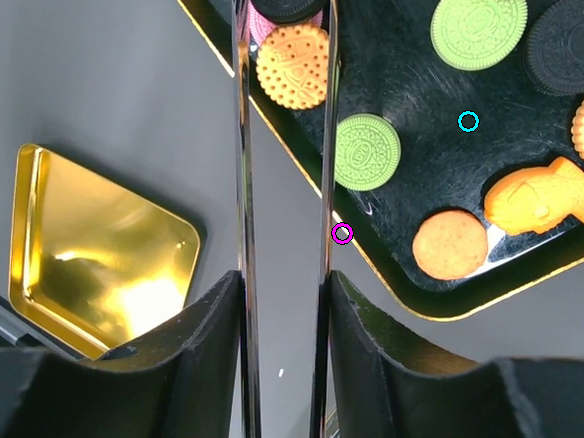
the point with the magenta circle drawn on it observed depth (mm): 260
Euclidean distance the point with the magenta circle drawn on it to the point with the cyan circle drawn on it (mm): 102
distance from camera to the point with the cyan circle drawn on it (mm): 215
